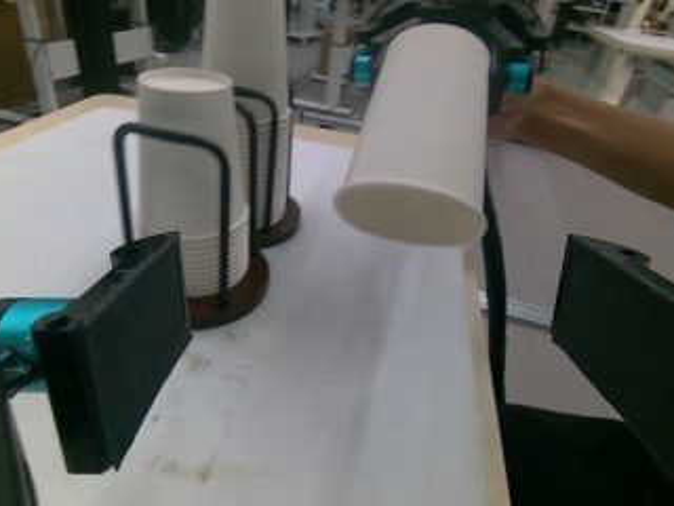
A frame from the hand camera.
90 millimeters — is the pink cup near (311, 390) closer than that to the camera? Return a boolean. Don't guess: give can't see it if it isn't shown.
can't see it
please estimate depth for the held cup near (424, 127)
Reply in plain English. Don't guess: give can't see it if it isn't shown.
The held cup near (424, 127) has a depth from the camera of 183 millimeters.
